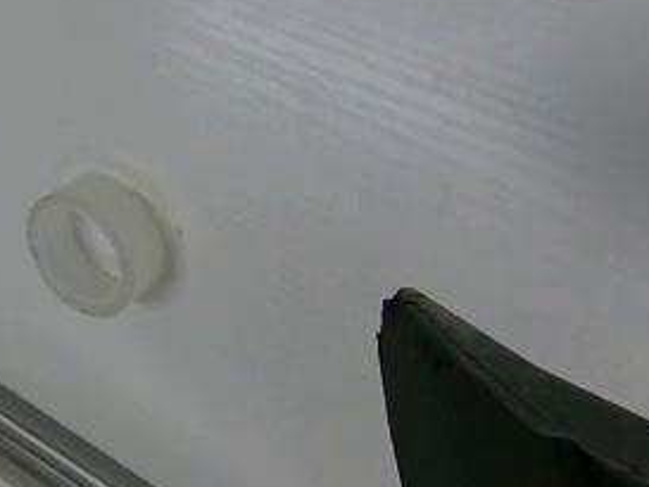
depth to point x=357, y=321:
0.309 metres
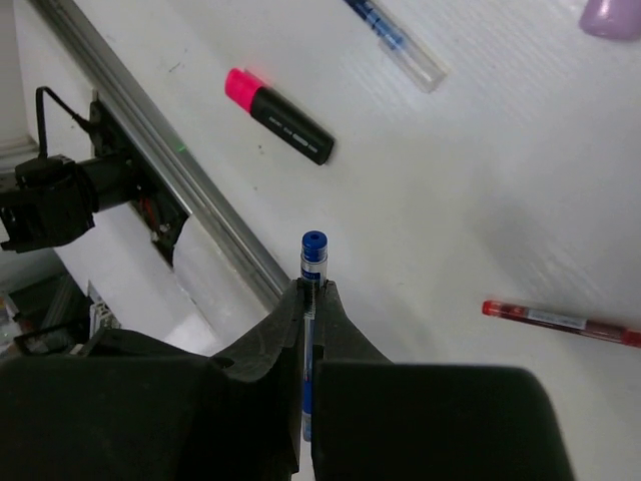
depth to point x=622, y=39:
0.167 metres
